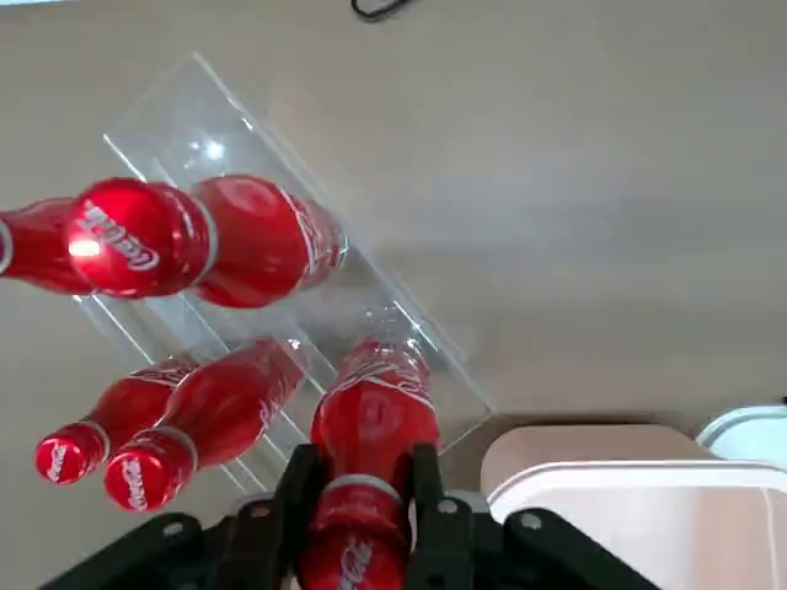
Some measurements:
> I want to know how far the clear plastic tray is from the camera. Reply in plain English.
The clear plastic tray is at a depth of 0.430m.
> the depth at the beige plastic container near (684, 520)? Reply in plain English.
Measured from the camera, the beige plastic container near (684, 520) is 0.434m away.
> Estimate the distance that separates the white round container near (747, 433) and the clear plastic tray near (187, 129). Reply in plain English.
The straight-line distance between the white round container near (747, 433) and the clear plastic tray near (187, 129) is 0.575m.
